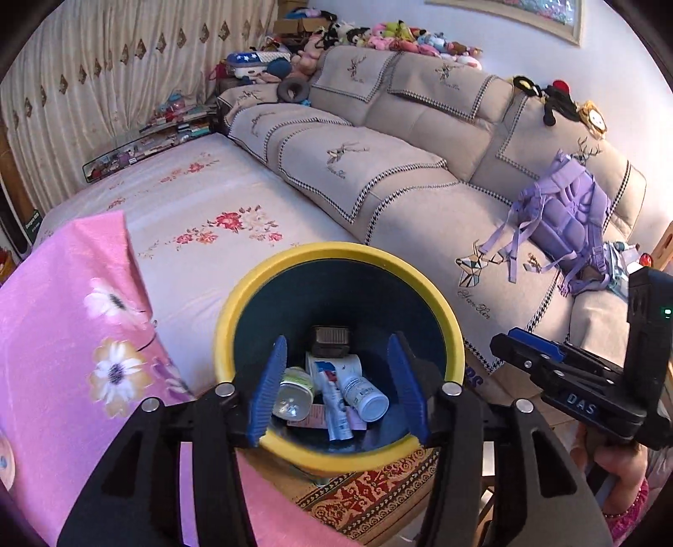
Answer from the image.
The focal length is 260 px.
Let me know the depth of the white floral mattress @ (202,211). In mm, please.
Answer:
Approx. 1091 mm.
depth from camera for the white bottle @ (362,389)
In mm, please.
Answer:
Approx. 338 mm.
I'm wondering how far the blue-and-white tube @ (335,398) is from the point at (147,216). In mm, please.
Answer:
Approx. 1271 mm.
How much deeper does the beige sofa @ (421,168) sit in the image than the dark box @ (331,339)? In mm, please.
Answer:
Approx. 571 mm.
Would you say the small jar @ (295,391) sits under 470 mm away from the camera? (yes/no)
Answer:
Yes.
